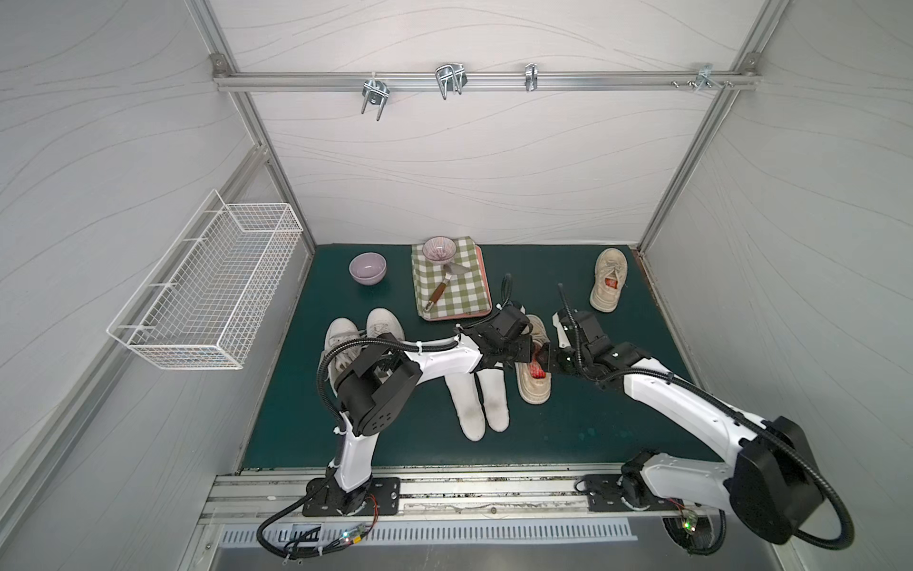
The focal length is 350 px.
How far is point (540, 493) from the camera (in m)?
0.769
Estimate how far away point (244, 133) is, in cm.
89.7
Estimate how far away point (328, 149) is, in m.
0.974
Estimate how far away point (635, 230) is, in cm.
120.7
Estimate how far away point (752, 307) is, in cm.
80.5
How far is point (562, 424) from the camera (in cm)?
84.9
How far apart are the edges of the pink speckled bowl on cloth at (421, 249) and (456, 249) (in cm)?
11.9
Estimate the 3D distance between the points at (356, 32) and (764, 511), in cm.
107.4
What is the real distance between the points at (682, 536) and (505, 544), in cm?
38.1
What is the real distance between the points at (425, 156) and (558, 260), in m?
0.550
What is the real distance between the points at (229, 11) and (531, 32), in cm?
64.8
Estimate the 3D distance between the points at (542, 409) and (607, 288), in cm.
40.6
